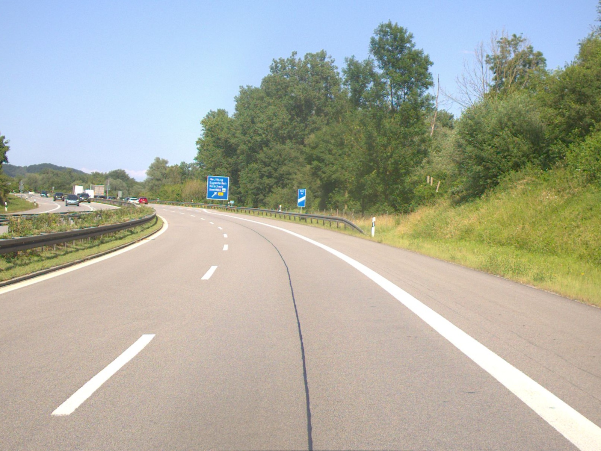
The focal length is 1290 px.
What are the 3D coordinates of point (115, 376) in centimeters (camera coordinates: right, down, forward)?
(-167, 134, 1161)

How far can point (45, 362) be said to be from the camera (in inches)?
497

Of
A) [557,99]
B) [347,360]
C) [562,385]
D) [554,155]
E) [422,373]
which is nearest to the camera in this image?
[562,385]

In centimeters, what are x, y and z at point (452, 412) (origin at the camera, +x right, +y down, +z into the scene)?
(112, 137, 946)

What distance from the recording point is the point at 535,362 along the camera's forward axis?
1241 centimetres

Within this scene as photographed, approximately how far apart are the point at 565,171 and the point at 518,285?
91.5ft

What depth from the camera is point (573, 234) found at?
40.7m

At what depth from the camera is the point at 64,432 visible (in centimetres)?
871

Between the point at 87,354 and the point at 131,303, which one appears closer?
the point at 87,354

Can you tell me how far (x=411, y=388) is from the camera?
425 inches

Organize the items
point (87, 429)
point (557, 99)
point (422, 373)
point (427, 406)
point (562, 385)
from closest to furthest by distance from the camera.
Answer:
point (87, 429)
point (427, 406)
point (562, 385)
point (422, 373)
point (557, 99)

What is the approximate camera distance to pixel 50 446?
8.23m

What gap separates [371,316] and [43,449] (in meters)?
9.75

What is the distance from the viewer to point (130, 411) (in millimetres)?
9608

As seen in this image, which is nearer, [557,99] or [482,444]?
[482,444]

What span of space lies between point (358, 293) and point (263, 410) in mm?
12390

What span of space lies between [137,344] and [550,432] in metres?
6.58

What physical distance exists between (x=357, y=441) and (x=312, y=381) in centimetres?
289

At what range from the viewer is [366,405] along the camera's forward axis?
982 cm

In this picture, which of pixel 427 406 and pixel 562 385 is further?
pixel 562 385

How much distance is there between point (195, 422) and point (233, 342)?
5.23 metres

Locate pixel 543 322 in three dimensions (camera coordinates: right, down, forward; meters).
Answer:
(3.14, 1.25, 16.59)

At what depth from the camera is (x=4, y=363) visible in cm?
1258
